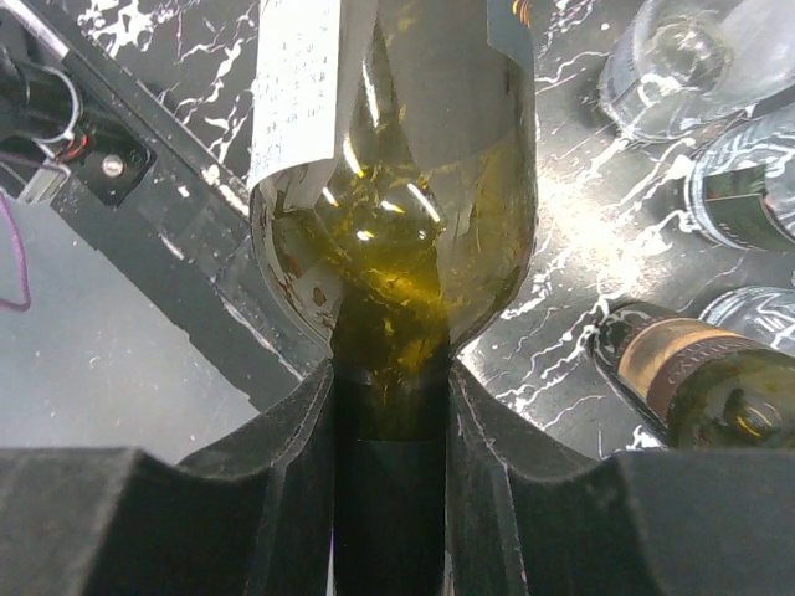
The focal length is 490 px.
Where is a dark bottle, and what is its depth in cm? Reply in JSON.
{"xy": [393, 242], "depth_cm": 10.3}
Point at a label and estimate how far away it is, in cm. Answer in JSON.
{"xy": [299, 31], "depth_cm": 10.5}
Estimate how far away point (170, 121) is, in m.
0.436
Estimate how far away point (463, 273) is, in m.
0.108
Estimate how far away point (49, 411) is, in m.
0.500
